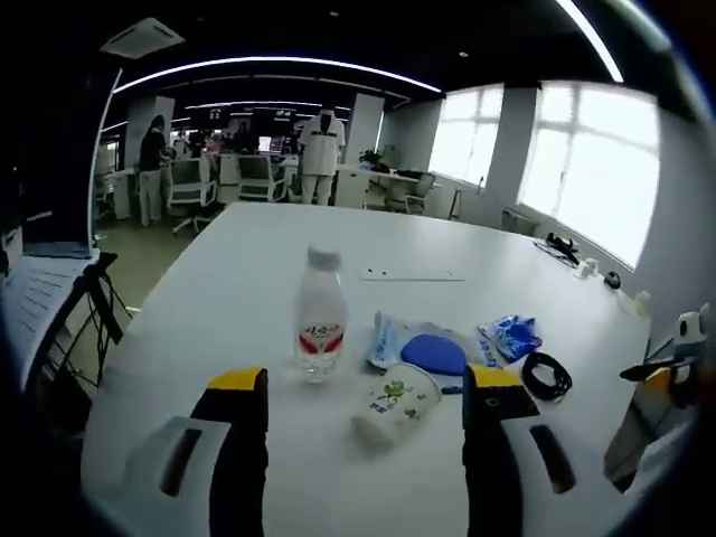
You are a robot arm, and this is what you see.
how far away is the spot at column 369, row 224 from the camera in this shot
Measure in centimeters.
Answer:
87.8 cm or so.
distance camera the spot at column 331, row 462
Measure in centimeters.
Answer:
I'd estimate 17.5 cm.
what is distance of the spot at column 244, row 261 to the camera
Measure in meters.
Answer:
The depth is 0.490 m.
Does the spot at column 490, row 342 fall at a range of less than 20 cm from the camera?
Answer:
nope
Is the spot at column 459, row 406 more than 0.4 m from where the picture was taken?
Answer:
nope
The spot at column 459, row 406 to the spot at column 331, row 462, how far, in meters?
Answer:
Roughly 0.179 m.
